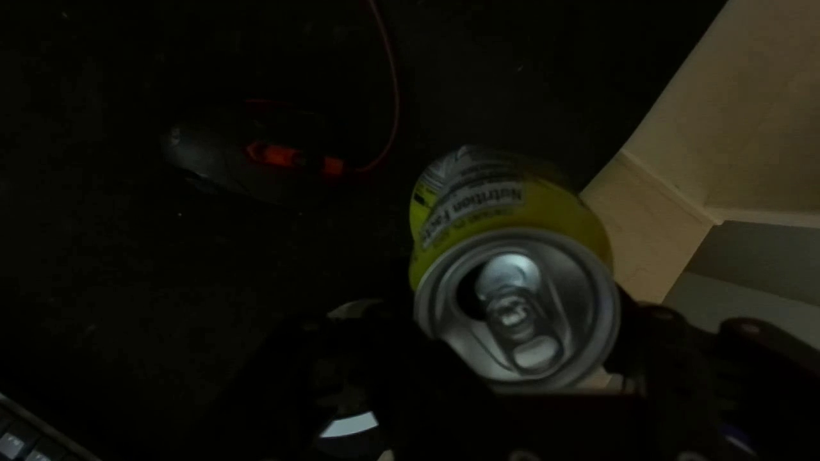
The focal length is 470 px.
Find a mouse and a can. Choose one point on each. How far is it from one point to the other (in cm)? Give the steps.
Mouse: pixel (255, 156), depth ≈ 28.5 cm
Can: pixel (569, 274), depth ≈ 12.7 cm
Difference across the image ≈ 14.8 cm
Depth difference = 28.5 − 12.7 = 15.8 cm
Total distance = √(difference across the image² + depth difference²) = √(14.8² + 15.8²) = 21.6 cm
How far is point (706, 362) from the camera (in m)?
0.097
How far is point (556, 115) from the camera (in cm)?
33.2
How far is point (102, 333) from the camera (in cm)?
31.5
